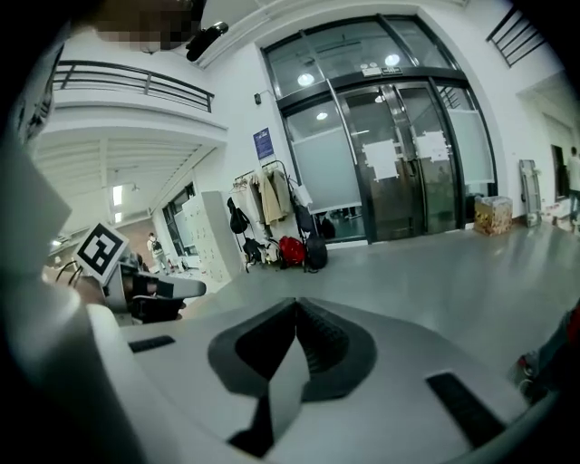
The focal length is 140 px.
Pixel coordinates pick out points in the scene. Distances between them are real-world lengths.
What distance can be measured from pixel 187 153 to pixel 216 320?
329.9cm

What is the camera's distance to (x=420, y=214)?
1665 millimetres

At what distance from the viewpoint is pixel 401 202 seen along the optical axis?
1749mm

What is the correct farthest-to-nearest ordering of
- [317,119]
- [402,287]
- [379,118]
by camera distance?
[317,119]
[379,118]
[402,287]

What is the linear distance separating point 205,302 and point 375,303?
2015 millimetres

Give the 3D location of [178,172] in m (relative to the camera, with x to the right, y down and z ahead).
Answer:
(-3.130, -1.515, 2.851)

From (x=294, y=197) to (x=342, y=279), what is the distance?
1.196 meters

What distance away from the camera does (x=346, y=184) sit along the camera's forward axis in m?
2.026

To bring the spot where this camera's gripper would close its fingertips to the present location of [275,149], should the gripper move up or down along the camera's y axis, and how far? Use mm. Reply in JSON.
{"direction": "up", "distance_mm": 1257}

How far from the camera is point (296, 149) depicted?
2.136 meters

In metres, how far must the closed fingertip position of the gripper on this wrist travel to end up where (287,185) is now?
1.743

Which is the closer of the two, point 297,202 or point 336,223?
point 297,202

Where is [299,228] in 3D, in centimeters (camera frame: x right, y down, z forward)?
(6.5, -0.3, 181.8)

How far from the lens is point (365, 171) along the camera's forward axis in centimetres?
183.2

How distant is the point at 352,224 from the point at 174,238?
6.410 meters

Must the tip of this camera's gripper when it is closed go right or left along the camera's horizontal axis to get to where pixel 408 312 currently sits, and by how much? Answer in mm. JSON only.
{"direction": "right", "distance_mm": 854}

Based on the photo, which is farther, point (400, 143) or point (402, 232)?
point (402, 232)

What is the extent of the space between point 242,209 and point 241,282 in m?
1.216

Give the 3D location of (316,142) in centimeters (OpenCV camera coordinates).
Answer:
(35.8, -140.6, 199.3)

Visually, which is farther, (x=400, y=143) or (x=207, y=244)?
(x=207, y=244)

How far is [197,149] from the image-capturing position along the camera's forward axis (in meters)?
2.410

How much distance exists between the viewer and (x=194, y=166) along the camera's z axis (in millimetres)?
2670

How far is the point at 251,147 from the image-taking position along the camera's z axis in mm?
2022

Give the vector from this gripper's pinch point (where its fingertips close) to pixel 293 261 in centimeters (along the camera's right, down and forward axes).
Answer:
(-1.4, 39.5, 174.4)

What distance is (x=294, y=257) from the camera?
5.981 feet

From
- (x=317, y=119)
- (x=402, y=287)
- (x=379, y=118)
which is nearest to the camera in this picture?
(x=402, y=287)

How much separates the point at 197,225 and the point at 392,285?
10.662 feet
